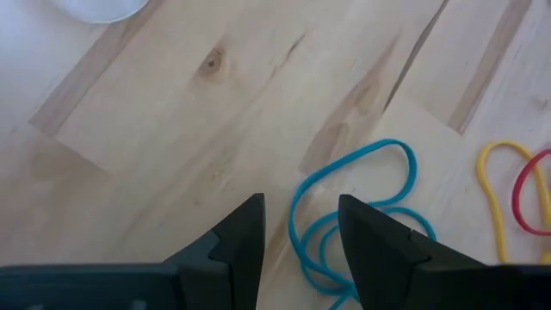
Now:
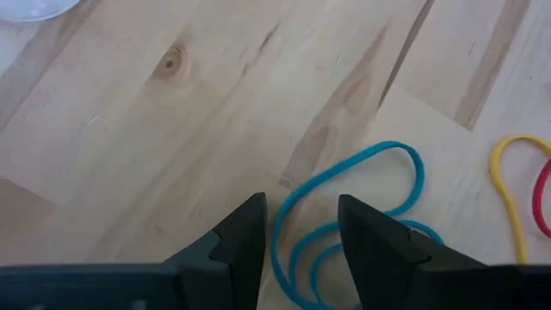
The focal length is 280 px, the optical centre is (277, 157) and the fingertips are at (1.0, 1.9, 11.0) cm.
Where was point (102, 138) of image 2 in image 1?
[152, 123]
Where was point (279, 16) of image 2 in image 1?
[305, 27]
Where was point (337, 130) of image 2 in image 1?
[348, 127]
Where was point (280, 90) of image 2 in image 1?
[302, 90]
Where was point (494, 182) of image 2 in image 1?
[480, 180]
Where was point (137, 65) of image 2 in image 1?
[185, 62]
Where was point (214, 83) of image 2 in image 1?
[248, 81]
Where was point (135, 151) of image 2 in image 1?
[179, 136]
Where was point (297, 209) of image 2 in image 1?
[311, 192]
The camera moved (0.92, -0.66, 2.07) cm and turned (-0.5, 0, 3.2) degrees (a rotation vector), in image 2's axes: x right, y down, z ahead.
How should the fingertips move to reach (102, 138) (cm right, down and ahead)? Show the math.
In image 1: (152, 123)
Lens distortion: small
With the camera's turn undone = (152, 123) rotated by (0.5, 0, -3.2) degrees = (150, 128)
Parallax in x = 150 - 102 = 48 px
Pixels from centre = 150 - 277 = -127 px
Depth = (focal length · move right - pixels from centre · move ahead) / parallax = (280 · 0.92 - (-127) · 2.07) / 48 = (257.6 - (-262.89)) / 48 = 520.49 / 48 = 10.8 cm
Right of the camera = (x - centre x) · depth / focal length = (102 - 277) · 10.8 / 280 = -6.8 cm
Down from the camera = (y - centre y) · depth / focal length = (138 - 157) · 10.8 / 280 = -0.7 cm
From the fingertips = (right, down, depth) - fingertips = (-6.8, -0.7, 10.8) - (1.0, 1.9, 11.0) = (-7.8, -2.6, -0.2) cm
Between the fingers? no
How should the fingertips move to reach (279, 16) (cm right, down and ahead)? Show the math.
In image 1: (305, 27)
Lens distortion: small
With the camera's turn undone = (305, 27) rotated by (0.5, 0, -3.2) degrees = (298, 23)
Parallax in x = 298 - 279 = 19 px
Pixels from centre = 298 - 277 = 21 px
Depth = (focal length · move right - pixels from centre · move ahead) / parallax = (280 · 0.92 - 21 · 2.07) / 19 = (257.6 - 43.47) / 19 = 214.13 / 19 = 11.3 cm
Right of the camera = (x - centre x) · depth / focal length = (279 - 277) · 11.3 / 280 = 0.1 cm
Down from the camera = (y - centre y) · depth / focal length = (16 - 157) · 11.3 / 280 = -5.7 cm
From the fingertips = (right, down, depth) - fingertips = (0.1, -5.7, 11.3) - (1.0, 1.9, 11.0) = (-0.9, -7.6, 0.3) cm
Between the fingers? no
